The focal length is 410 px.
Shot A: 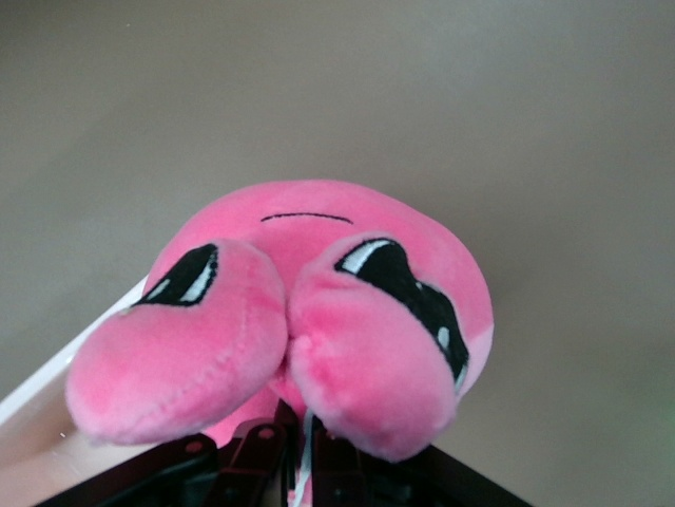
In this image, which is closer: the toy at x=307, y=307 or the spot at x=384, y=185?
The toy at x=307, y=307
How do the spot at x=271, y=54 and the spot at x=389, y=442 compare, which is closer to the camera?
The spot at x=389, y=442
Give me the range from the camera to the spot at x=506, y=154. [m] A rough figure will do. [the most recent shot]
0.47m
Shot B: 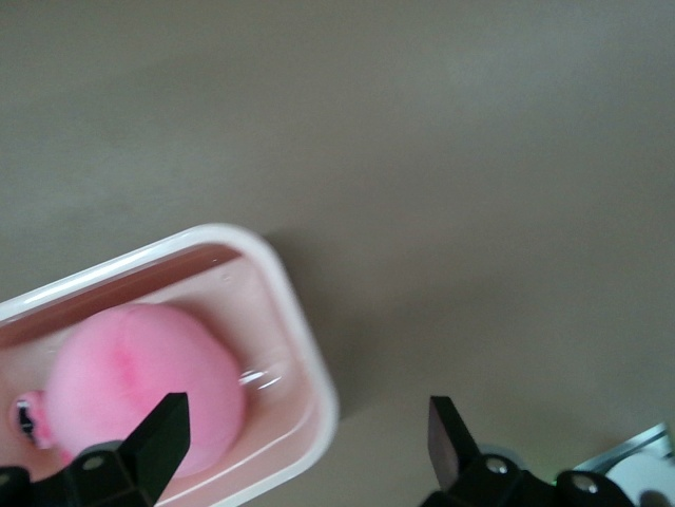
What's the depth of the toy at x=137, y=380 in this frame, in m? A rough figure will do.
0.35m
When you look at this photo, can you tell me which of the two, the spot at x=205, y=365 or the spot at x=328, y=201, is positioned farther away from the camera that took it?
The spot at x=328, y=201
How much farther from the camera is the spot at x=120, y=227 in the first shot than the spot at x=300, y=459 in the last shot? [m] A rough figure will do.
0.07m
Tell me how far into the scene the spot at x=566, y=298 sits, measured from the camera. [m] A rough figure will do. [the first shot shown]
0.48m
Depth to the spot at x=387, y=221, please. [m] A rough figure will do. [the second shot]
0.51m
